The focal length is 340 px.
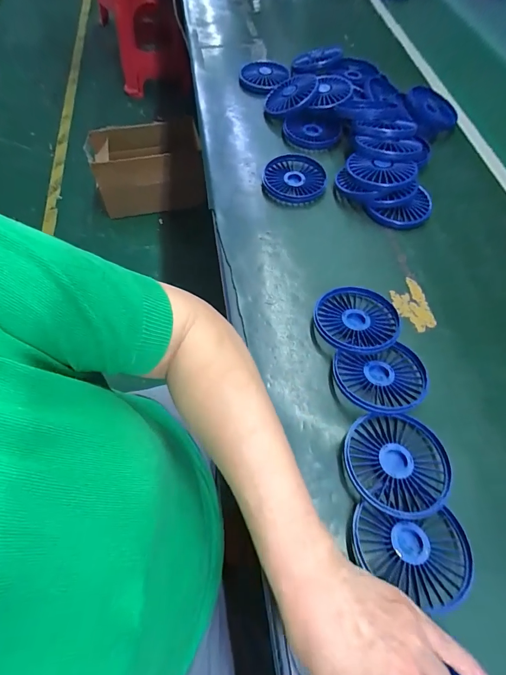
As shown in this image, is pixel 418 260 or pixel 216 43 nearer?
pixel 418 260

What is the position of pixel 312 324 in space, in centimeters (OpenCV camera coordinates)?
(6.5, -1.4, 37.5)

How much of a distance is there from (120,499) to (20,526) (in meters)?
0.065

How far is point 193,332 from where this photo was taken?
270 mm

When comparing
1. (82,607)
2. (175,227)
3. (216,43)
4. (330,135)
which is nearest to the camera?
(82,607)

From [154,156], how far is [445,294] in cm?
111.8

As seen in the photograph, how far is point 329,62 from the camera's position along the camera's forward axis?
1.878ft

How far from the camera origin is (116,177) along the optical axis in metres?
1.267

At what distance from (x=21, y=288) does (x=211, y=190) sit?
1.094ft

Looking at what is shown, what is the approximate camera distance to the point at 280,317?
0.379 metres

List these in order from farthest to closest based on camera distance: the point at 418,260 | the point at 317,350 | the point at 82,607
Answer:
the point at 418,260 > the point at 317,350 > the point at 82,607

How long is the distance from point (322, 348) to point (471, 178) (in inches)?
13.84

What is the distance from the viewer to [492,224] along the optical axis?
44.7 cm

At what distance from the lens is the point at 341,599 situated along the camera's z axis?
206 mm

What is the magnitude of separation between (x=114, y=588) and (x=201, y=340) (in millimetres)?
168

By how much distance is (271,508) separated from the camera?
22.4 centimetres

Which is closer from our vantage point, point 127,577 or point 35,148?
point 127,577

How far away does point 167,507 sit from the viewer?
0.886ft

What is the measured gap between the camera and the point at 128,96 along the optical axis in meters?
1.526

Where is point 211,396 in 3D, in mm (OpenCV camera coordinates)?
(-31, 44, 256)

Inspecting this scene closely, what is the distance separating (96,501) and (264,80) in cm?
64.6

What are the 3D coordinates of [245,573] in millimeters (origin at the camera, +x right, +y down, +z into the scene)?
(-10, 318, 463)
